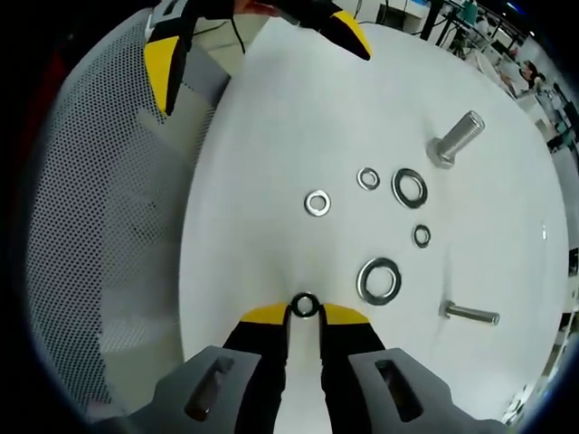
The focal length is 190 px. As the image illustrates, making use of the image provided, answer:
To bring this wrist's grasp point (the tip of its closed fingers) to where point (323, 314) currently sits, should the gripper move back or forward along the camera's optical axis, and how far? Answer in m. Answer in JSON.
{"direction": "back", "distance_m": 0.033}

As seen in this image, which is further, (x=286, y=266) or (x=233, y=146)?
(x=233, y=146)

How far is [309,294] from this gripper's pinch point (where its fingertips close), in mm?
11

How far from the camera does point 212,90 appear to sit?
169 millimetres

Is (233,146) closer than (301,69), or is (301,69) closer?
(233,146)

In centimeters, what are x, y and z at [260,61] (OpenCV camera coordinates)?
(-4.8, -21.1, 18.8)

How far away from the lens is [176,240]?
14.9cm

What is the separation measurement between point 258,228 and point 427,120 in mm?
213

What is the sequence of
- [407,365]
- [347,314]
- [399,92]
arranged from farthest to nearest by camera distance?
1. [399,92]
2. [347,314]
3. [407,365]

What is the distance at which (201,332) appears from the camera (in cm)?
12.1

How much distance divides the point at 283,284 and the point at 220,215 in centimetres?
7.1

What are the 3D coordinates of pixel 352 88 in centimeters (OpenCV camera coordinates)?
(6.2, -14.5, 16.9)

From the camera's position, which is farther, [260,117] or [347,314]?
[260,117]

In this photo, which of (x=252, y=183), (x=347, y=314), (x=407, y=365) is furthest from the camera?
(x=252, y=183)

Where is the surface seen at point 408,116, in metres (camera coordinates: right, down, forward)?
(0.121, -0.112, 0.159)

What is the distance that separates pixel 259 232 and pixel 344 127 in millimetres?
117

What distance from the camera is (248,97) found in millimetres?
170

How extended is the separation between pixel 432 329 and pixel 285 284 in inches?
5.29

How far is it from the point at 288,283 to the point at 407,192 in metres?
0.12

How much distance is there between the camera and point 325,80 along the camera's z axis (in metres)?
0.17

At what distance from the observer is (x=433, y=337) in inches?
4.33

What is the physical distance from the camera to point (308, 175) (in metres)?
0.15

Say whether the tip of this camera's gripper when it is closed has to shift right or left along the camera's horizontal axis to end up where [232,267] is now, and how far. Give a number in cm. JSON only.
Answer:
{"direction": "left", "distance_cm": 5.0}

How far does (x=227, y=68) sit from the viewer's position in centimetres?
18.9

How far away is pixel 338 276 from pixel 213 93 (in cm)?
22.8

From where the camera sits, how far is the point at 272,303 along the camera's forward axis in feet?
0.41

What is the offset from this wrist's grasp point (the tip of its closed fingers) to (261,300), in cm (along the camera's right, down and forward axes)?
(-2.9, -0.4, 0.1)
